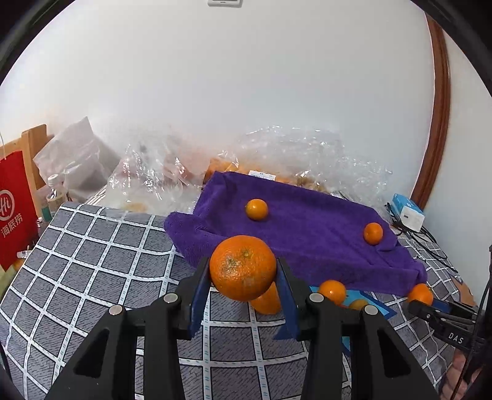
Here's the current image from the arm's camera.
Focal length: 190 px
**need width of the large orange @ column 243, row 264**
1.5 in.

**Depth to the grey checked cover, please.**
6.3 in.

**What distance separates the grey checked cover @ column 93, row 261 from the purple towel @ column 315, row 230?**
12.7 in.

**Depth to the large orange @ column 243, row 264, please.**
3.9 in.

